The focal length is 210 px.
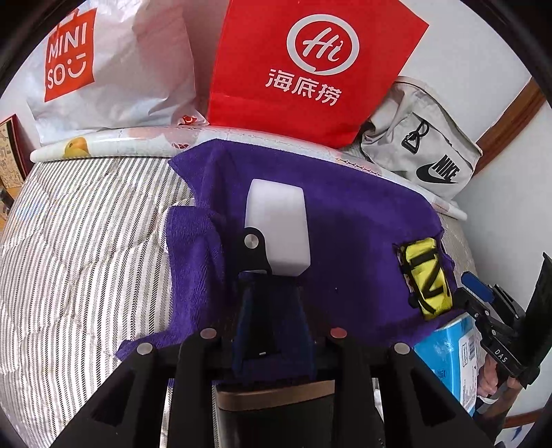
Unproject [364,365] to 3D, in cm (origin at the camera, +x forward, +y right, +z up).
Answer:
(5.9, 3.2, -4.4)

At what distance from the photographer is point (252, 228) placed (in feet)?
0.49

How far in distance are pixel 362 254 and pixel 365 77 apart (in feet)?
0.74

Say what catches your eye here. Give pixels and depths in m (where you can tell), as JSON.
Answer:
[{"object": "white sponge block", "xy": [278, 224], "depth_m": 0.169}, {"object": "purple towel", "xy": [345, 248], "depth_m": 0.220}, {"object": "rolled sheet", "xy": [104, 145], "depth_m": 0.164}, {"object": "white Miniso bag", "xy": [104, 62]}, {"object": "red paper bag", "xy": [311, 69], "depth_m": 0.188}]

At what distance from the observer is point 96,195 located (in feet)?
0.54

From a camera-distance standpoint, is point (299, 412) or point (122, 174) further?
point (122, 174)

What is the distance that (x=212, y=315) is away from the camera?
12.1 cm

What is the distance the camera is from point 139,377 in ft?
0.17

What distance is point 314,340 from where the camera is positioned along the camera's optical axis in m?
0.08

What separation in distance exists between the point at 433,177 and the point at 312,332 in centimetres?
39.7

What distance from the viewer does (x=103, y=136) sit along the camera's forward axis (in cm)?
15.9

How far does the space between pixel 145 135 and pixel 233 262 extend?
17.0 centimetres

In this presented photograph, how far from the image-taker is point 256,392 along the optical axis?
86 millimetres

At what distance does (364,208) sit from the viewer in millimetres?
263

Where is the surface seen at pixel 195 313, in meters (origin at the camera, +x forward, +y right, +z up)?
(0.117, -0.046, -0.044)

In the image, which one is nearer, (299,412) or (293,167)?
(299,412)

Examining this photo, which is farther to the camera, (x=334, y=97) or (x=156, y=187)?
(x=334, y=97)

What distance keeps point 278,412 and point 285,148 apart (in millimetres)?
235
